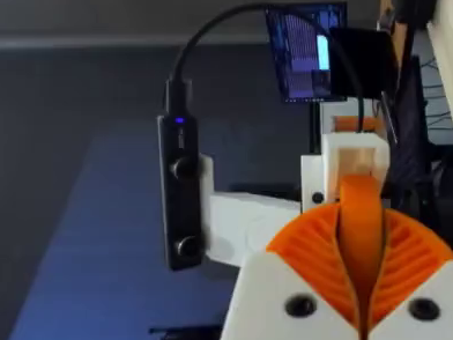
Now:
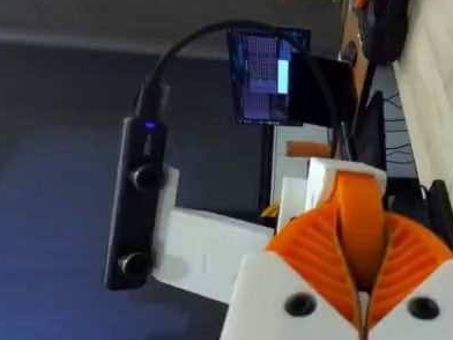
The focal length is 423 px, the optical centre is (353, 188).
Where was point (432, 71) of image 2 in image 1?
out of view
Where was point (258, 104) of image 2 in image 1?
[301, 83]
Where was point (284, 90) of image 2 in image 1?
[326, 66]
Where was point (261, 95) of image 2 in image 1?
[304, 73]
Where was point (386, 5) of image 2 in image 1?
out of view
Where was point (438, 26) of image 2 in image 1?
out of view
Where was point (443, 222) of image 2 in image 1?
out of view
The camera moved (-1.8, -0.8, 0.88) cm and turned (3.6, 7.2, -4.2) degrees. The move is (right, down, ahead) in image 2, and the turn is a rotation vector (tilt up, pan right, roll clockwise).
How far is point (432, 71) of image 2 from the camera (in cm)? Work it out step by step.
Same point in image 1: out of view, so can't triangulate
Depth ≈ 55.2 cm
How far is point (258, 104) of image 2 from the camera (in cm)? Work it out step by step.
Same point in image 1: (301, 83)
Lens distortion: small
With the camera's turn undone = (301, 83) rotated by (-3.6, -7.2, 4.2) degrees = (254, 103)
Disparity in x = 254 - 258 = -4 px, too small to triangulate
Depth ≈ 186.3 cm
